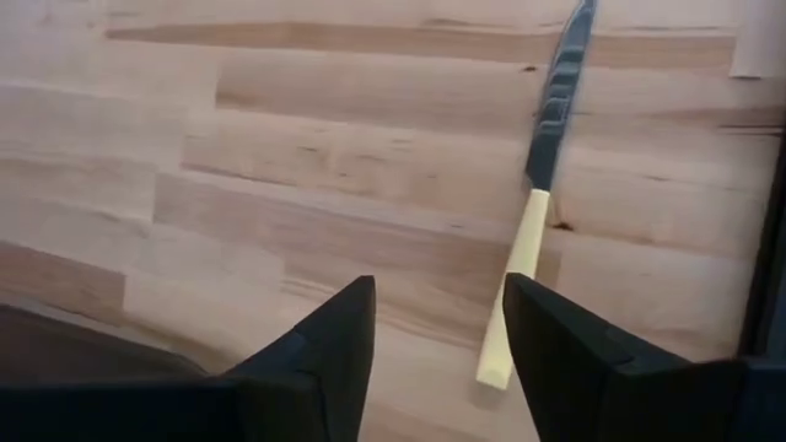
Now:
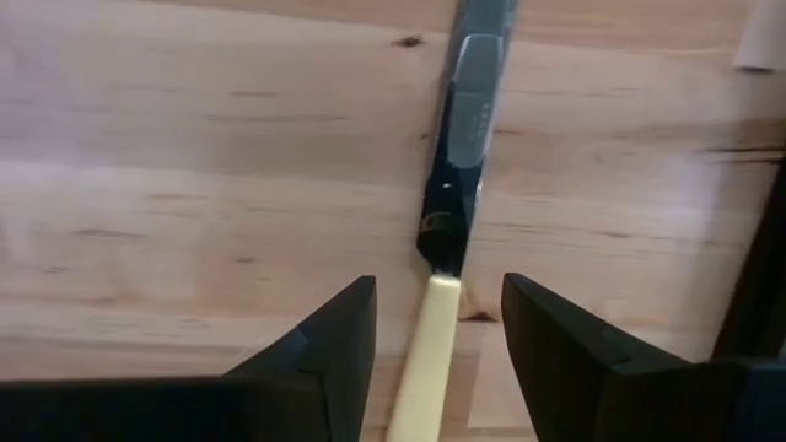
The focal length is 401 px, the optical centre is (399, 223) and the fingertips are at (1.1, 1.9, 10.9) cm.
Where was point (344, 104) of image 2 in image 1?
[493, 99]
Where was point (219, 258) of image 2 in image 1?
[419, 174]
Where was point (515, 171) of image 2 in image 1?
[588, 135]
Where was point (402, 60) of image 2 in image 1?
[526, 78]
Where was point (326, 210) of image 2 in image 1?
[476, 151]
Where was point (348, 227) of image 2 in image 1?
[486, 161]
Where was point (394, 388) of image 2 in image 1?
[502, 269]
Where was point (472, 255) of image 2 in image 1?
[557, 183]
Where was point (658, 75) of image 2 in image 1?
[678, 81]
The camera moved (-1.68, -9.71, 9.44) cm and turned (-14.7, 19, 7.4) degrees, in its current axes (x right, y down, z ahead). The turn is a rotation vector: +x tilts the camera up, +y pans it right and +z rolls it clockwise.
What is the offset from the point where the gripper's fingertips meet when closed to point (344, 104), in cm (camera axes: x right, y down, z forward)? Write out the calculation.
In image 1: (493, 99)
Lens distortion: small
Corrected for the turn = (493, 99) rotated by (14.7, -19, -7.4) degrees = (335, -27)
Parallax in y = -27 - 104 = -131 px
Pixels from centre = -27 - 223 = -250 px
Depth = (focal length * move down - pixels from centre * move ahead) / parallax = (401 * (-9.71) - (-250) * 9.44) / (-131) = (-3893.71 - (-2360)) / (-131) = -1533.71 / (-131) = 11.7 cm
Right of the camera = (x - centre x) * depth / focal length = (344 - 399) * 11.7 / 401 = -1.6 cm
Down from the camera = (y - centre y) * depth / focal length = (104 - 223) * 11.7 / 401 = -3.5 cm
Offset = (right, down, depth) - fingertips = (-1.6, -3.5, 11.7) - (1.1, 1.9, 10.9) = (-2.7, -5.4, 0.8) cm
Between the fingers? no
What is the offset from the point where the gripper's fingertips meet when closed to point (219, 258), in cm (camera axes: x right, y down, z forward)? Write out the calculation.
In image 1: (419, 174)
Lens distortion: small
Corrected for the turn = (419, 174) rotated by (14.7, -19, -7.4) degrees = (264, 65)
Parallax in y = 65 - 258 = -193 px
Pixels from centre = 65 - 223 = -158 px
Depth = (focal length * move down - pixels from centre * move ahead) / parallax = (401 * (-9.71) - (-158) * 9.44) / (-193) = (-3893.71 - (-1491.52)) / (-193) = -2402.19 / (-193) = 12.4 cm
Right of the camera = (x - centre x) * depth / focal length = (219 - 399) * 12.4 / 401 = -5.6 cm
Down from the camera = (y - centre y) * depth / focal length = (258 - 223) * 12.4 / 401 = 1.1 cm
Offset = (right, down, depth) - fingertips = (-5.6, 1.1, 12.4) - (1.1, 1.9, 10.9) = (-6.7, -0.8, 1.5) cm
Between the fingers? no
